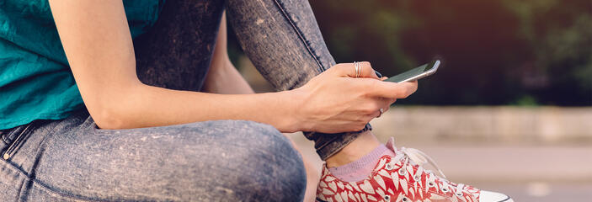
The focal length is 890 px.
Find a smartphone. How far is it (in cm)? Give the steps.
Pixel: (416, 72)
Edge pixels: (385, 81), (440, 63)
Apparent size = sqrt((440 - 385)^2 + (81 - 63)^2) = 58 px
Physical size ≈ 7.0 cm
Distance from the camera = focal length * physical size / apparent size = 890 * 7.0 / 58 = 107.4 cm
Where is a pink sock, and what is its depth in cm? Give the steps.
Pixel: (360, 166)
Edge pixels: (338, 178), (392, 151)
Apparent size = sqrt((392 - 338)^2 + (178 - 151)^2) = 60 px
Physical size ≈ 7.5 cm
Distance from the camera = focal length * physical size / apparent size = 890 * 7.5 / 60 = 111.2 cm
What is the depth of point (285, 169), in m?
0.905
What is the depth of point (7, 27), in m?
0.987
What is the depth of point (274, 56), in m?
1.117
